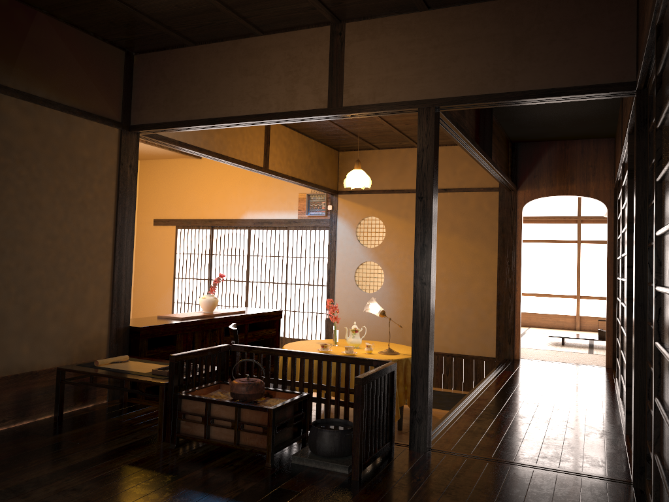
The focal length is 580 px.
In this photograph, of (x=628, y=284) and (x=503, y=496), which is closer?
(x=503, y=496)

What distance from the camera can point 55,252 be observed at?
381 cm

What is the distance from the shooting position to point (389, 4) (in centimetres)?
345

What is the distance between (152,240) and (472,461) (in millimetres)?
7137

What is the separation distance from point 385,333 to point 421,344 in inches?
166

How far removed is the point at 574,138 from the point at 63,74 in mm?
5361

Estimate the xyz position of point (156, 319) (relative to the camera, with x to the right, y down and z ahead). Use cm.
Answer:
(-152, 73, 495)

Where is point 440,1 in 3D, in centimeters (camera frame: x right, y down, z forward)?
(62, -136, 338)

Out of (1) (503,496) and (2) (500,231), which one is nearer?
(1) (503,496)

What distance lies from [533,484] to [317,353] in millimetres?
1394

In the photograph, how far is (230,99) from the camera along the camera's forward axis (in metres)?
4.02

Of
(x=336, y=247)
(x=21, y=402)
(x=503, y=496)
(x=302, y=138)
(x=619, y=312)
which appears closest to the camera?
(x=503, y=496)

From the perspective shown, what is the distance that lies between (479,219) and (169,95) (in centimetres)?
423

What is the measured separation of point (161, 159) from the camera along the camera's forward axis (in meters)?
9.23

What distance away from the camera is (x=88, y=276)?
160 inches

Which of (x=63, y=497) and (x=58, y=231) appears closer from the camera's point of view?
(x=63, y=497)

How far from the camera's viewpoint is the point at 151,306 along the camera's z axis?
30.0 ft

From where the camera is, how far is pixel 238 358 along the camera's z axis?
12.6 feet

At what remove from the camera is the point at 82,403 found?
401 cm

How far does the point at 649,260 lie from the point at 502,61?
1328mm

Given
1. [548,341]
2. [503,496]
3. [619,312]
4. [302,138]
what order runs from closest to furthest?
[503,496] → [619,312] → [302,138] → [548,341]

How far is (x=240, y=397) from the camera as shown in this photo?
10.5 feet

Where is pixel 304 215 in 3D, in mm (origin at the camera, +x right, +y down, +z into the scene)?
(-416, -264, 8110)
